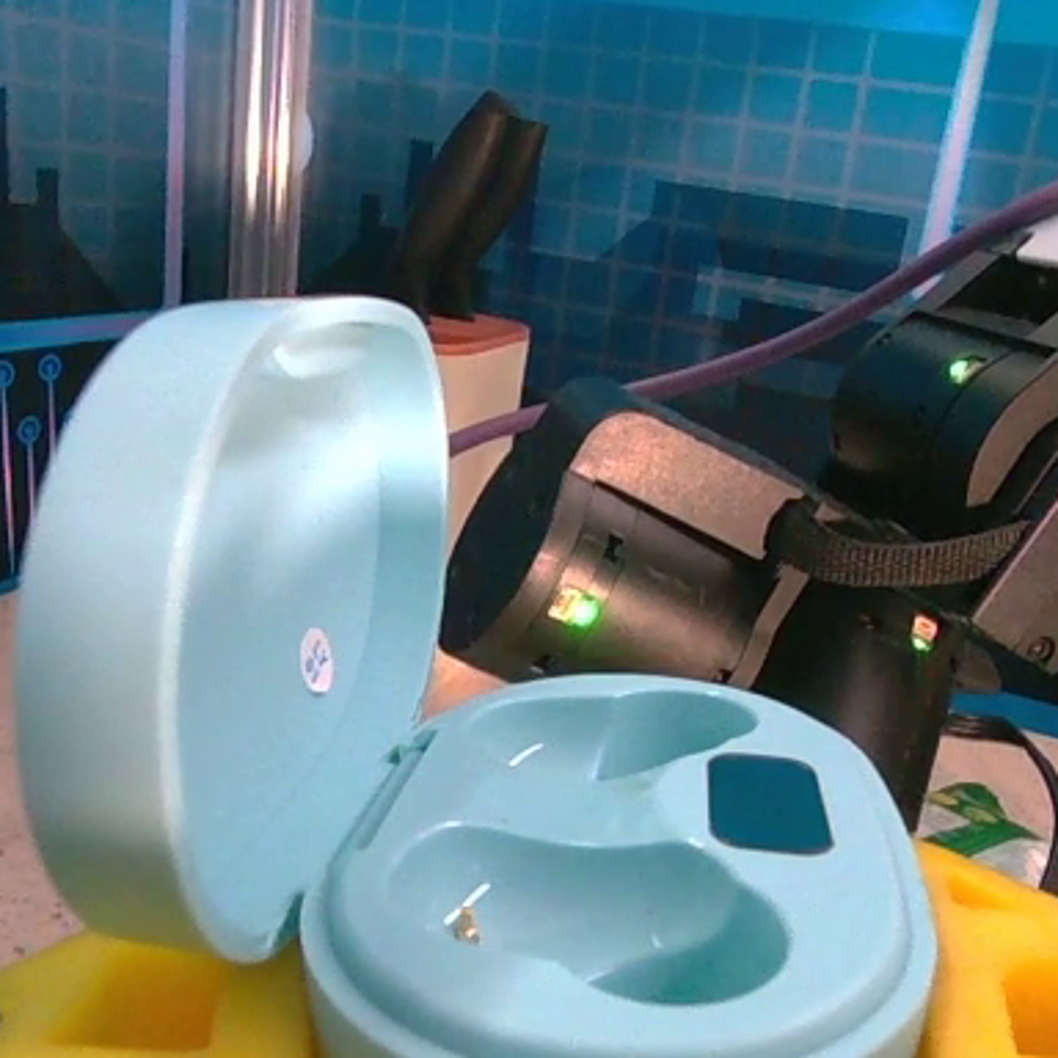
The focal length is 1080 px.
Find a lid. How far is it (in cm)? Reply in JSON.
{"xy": [232, 571], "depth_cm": 7.0}
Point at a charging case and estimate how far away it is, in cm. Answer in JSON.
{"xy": [613, 918], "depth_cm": 6.9}
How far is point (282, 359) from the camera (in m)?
0.071
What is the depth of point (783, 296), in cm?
73.2
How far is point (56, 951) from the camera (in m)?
0.068
